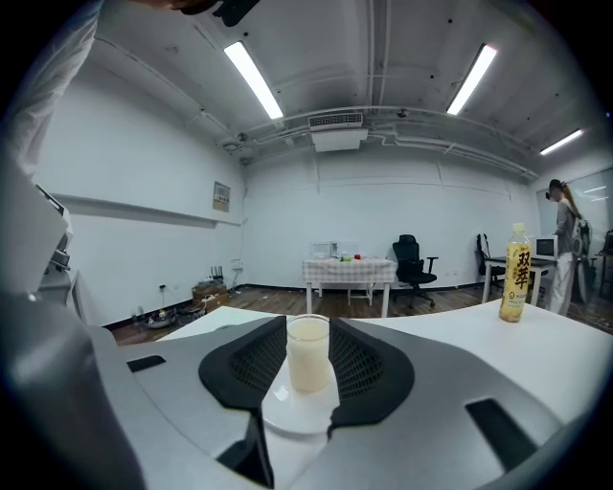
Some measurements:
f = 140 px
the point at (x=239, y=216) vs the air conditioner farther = the point at (x=239, y=216)
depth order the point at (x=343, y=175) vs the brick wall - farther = brick wall not found
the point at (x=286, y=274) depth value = 278 centimeters
